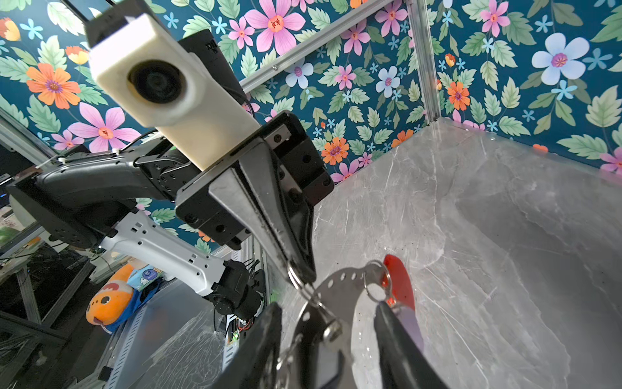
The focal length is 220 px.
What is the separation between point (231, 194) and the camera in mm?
129

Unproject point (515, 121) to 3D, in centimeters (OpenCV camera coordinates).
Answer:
(47.4, -15.4, 54.6)

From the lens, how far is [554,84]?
43.5 centimetres

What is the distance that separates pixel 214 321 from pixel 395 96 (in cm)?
83.7

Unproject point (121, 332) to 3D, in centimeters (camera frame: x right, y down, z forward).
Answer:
(-66.2, 43.9, 70.3)

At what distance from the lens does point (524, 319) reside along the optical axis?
1.051ft

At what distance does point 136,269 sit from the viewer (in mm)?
743

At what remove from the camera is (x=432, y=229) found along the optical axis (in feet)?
1.589

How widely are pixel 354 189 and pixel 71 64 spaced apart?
74.0 cm

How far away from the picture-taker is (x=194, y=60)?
0.348ft

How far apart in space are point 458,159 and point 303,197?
0.573m

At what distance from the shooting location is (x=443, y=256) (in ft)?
1.423

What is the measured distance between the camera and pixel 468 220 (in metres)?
0.462

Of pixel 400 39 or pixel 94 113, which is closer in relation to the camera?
pixel 94 113

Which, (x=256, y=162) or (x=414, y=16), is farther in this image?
(x=414, y=16)

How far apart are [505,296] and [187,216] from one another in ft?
1.495
